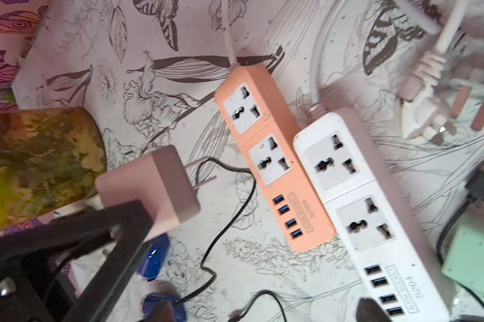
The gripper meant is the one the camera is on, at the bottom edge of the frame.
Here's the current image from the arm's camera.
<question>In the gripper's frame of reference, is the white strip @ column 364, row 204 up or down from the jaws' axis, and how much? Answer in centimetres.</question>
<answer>5.7 centimeters down.</answer>
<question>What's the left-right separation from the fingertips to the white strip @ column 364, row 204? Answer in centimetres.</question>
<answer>7.2 centimeters right.</answer>
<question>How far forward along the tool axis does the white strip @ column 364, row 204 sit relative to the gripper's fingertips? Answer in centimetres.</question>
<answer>12.8 centimeters.</answer>
